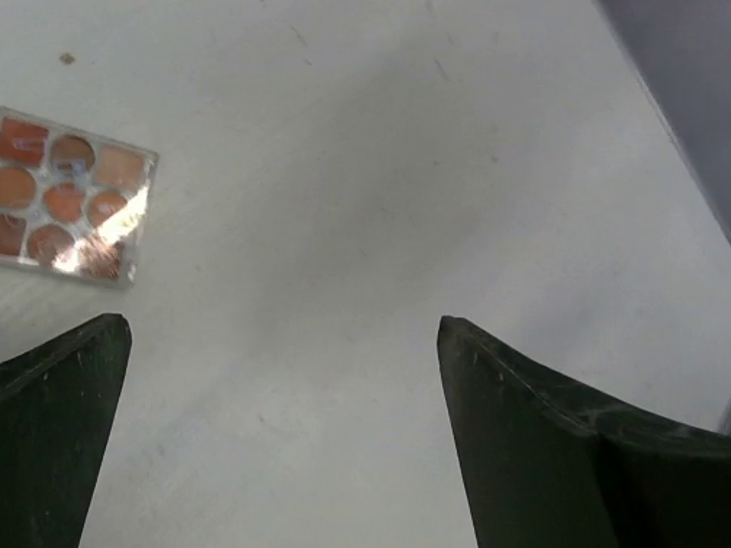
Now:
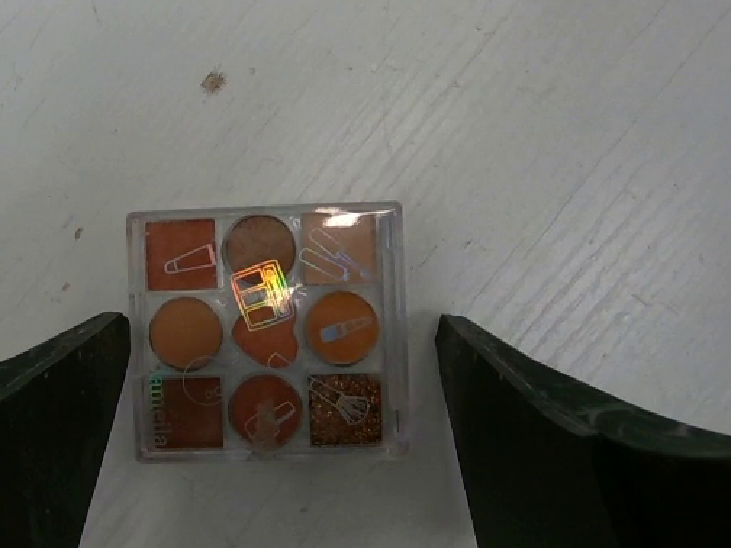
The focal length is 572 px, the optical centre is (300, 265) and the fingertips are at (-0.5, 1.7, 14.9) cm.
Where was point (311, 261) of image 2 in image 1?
[101, 168]
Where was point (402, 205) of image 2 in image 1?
[159, 157]
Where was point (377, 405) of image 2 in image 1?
[119, 258]
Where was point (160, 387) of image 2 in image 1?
out of view
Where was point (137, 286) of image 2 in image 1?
out of view
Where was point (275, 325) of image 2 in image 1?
[71, 198]
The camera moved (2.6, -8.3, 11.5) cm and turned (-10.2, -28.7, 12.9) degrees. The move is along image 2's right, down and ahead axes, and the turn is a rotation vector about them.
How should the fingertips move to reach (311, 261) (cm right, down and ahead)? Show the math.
In image 1: (101, 168)
Lens distortion: small
With the camera's turn undone = (101, 168) rotated by (10.2, 28.7, -12.9) degrees = (364, 81)
Shift in y = 81 - 261 = -180 px
Pixels from centre = 81 - 265 = -184 px
Depth = (focal length · move down - pixels from centre · move ahead) / shift = (572 · (-8.3) - (-184) · 11.5) / (-180) = (-4747.6 - (-2116)) / (-180) = -2631.6 / (-180) = 14.6 cm
Right of the camera = (x - centre x) · depth / focal length = (311 - 300) · 14.6 / 572 = 0.3 cm
Down from the camera = (y - centre y) · depth / focal length = (261 - 265) · 14.6 / 572 = -0.1 cm
From the fingertips = (right, down, depth) - fingertips = (0.3, -0.1, 14.6) - (-0.5, 1.7, 14.9) = (0.8, -1.8, -0.3) cm
Between the fingers? maybe
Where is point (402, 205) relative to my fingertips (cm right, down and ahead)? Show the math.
In image 1: (159, 157)
Lens distortion: small
With the camera's turn undone = (159, 157) rotated by (10.2, 28.7, -12.9) degrees = (416, 50)
Shift in y = 50 - 205 = -155 px
Pixels from centre = 50 - 265 = -215 px
Depth = (focal length · move down - pixels from centre · move ahead) / shift = (572 · (-8.3) - (-215) · 11.5) / (-155) = (-4747.6 - (-2472.5)) / (-155) = -2275.1 / (-155) = 14.7 cm
Right of the camera = (x - centre x) · depth / focal length = (402 - 300) · 14.7 / 572 = 2.6 cm
Down from the camera = (y - centre y) · depth / focal length = (205 - 265) · 14.7 / 572 = -1.5 cm
From the fingertips = (right, down, depth) - fingertips = (2.6, -1.5, 14.7) - (-0.5, 1.7, 14.9) = (3.1, -3.2, -0.2) cm
Between the fingers? no
